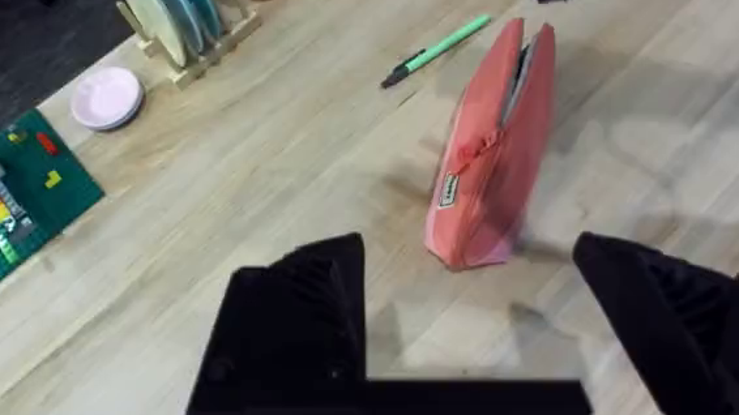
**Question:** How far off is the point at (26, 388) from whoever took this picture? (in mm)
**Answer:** approx. 431 mm

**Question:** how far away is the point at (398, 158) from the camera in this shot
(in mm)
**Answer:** approx. 482 mm

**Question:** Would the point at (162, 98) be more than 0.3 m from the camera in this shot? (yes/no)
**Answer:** yes

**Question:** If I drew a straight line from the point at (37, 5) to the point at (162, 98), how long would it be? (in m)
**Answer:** approx. 1.818 m

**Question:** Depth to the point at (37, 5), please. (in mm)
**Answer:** approx. 1853 mm

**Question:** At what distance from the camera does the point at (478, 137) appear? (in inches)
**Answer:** approx. 15.1 in

